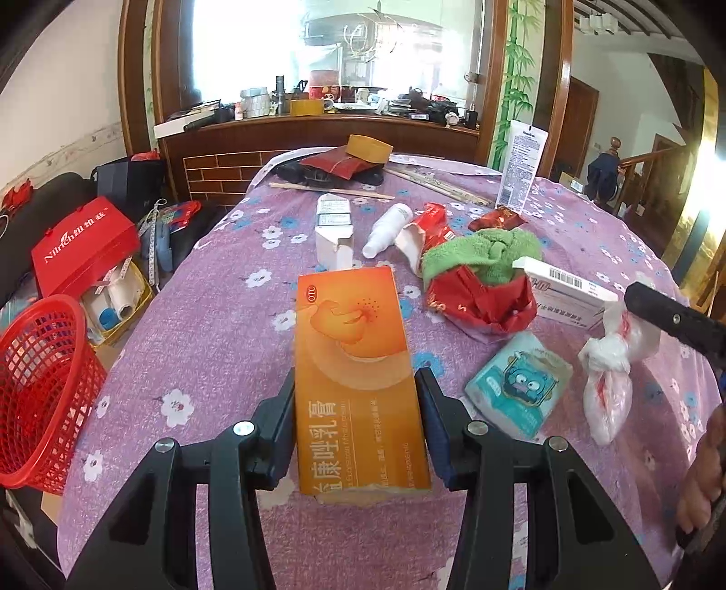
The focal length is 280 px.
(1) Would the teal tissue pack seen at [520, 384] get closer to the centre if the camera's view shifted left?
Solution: no
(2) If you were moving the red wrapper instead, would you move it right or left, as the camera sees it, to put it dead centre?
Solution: left
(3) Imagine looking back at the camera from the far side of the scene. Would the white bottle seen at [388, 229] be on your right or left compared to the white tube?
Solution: right
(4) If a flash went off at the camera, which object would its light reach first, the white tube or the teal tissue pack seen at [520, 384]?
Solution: the teal tissue pack
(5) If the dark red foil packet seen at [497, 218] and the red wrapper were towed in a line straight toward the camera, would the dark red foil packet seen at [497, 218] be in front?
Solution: no
